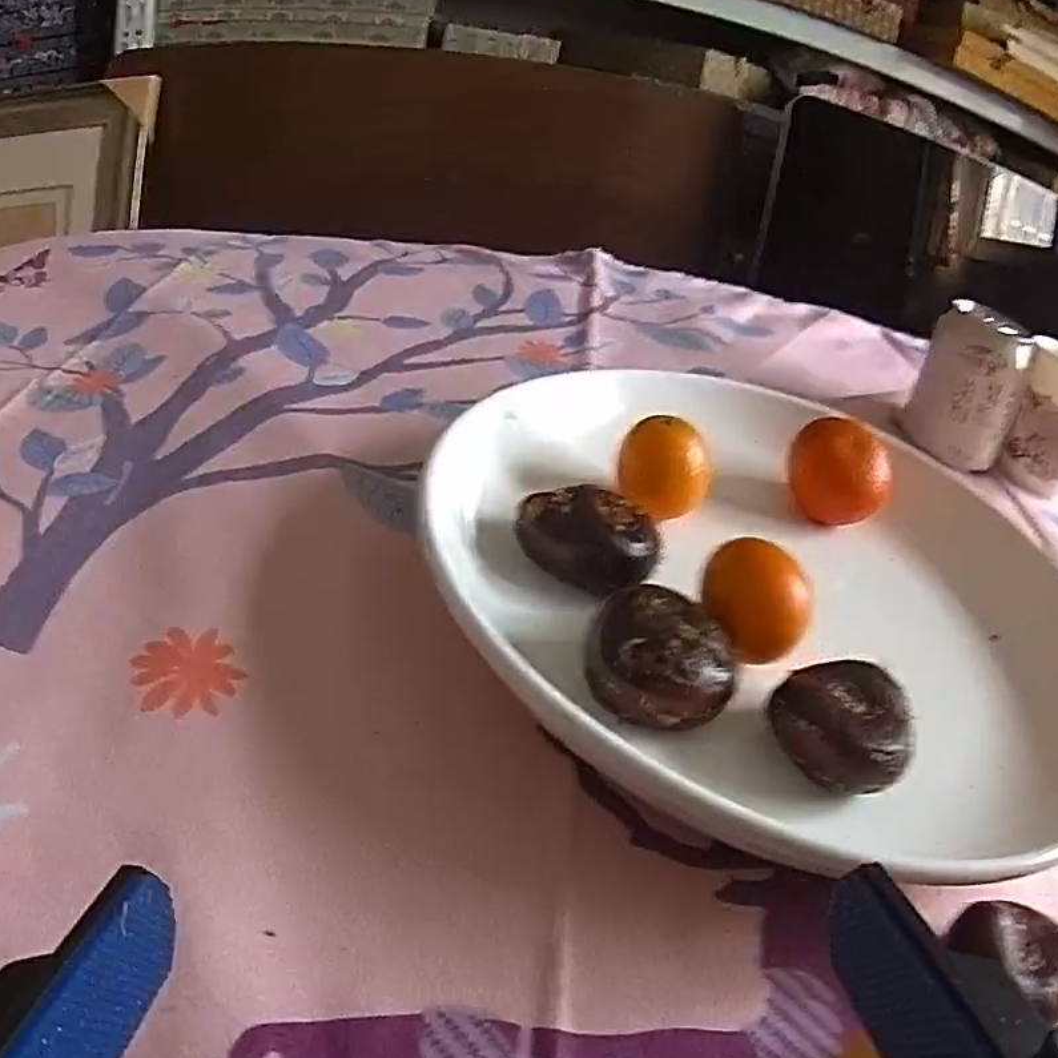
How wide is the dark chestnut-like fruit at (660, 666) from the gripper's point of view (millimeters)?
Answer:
I'd put it at 41 millimeters.
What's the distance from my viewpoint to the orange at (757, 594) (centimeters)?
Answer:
Somewhere near 22.1 centimeters.
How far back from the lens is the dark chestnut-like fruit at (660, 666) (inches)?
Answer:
I'd estimate 8.0 inches.
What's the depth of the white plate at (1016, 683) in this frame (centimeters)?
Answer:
About 25.9 centimeters.
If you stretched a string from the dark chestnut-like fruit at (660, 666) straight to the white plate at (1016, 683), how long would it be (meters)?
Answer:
Roughly 0.160 meters.
